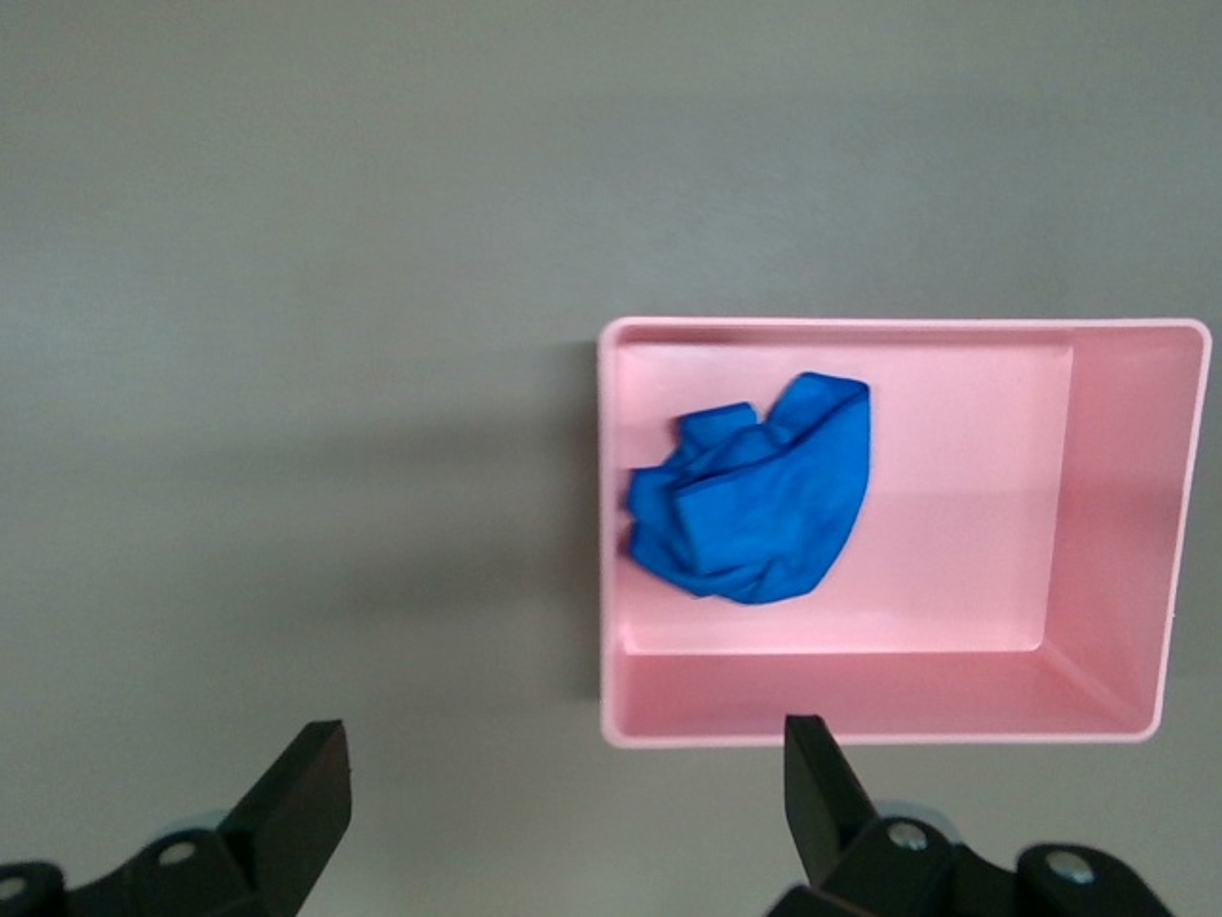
Does the cloth fit in 270mm of space side to side?

yes

Along the viewing direction, how far away is the bin? In millimeters, please. A rough figure will do. Reply in plain English.

The bin lies at roughly 442mm from the camera.

